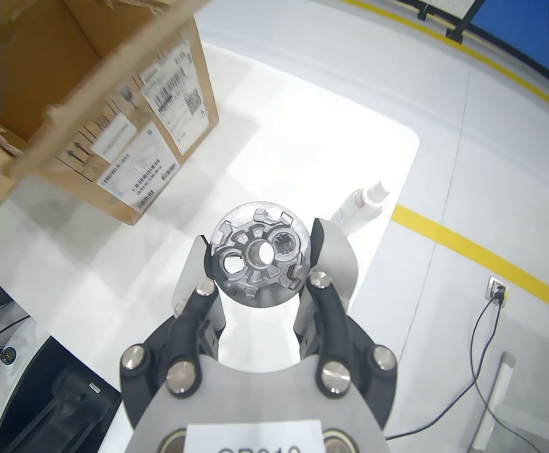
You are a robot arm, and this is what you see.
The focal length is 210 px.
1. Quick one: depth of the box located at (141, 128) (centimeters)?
24.4 cm
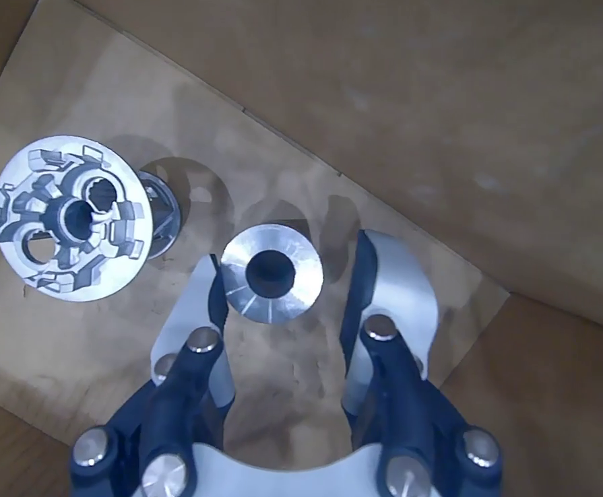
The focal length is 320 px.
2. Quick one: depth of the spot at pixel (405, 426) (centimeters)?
6.6 cm
